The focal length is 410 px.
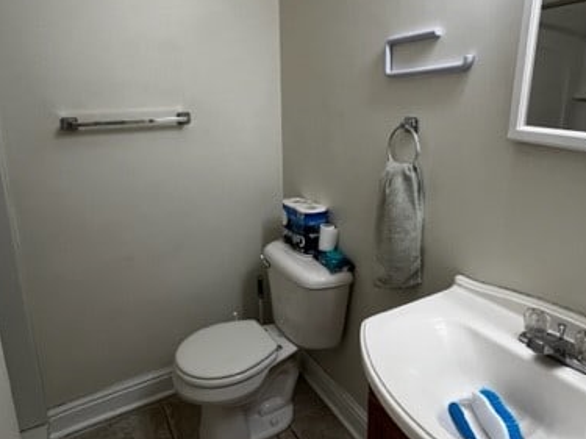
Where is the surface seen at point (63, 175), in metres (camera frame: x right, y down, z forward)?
(-0.88, -0.17, 1.54)

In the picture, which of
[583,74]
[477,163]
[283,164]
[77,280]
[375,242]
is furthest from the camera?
[283,164]

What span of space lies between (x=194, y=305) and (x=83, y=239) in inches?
23.4

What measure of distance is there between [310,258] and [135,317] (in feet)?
2.73

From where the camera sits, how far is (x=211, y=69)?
1689mm

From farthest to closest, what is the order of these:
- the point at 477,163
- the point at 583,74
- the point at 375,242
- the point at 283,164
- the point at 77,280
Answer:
the point at 283,164
the point at 77,280
the point at 375,242
the point at 477,163
the point at 583,74

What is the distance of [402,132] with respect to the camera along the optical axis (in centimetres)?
129

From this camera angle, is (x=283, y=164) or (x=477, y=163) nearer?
(x=477, y=163)

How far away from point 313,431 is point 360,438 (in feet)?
0.64

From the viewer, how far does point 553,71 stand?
893 mm

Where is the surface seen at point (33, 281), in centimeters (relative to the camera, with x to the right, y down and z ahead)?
(-101, 23, 162)

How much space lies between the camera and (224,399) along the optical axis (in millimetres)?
1532

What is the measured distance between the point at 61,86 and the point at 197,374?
3.78 feet

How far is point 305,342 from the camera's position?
1701 millimetres

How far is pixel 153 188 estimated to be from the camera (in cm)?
172

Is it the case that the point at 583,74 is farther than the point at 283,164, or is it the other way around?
the point at 283,164

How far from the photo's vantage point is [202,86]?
1690 millimetres

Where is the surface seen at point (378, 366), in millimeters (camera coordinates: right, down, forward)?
(179, 301, 903)

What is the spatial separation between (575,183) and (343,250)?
2.90 feet

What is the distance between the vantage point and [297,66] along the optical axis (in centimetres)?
172

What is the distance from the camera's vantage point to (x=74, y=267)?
166cm

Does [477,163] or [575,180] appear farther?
[477,163]

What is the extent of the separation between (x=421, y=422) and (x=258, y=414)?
1.17 m
